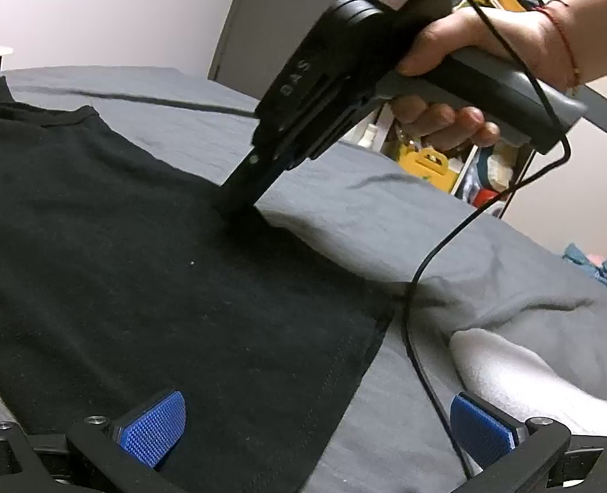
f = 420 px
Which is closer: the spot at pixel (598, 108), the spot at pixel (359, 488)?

The spot at pixel (359, 488)

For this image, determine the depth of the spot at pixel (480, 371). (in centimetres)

~23.1 centimeters

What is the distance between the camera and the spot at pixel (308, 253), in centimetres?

~29.7 centimeters

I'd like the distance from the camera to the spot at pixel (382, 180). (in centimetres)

~56.7 centimeters

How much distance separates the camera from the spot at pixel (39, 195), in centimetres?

~23.6 centimeters

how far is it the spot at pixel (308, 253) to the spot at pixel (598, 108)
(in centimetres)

~166.9 centimeters

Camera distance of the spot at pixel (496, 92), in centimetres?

~20.2 centimeters

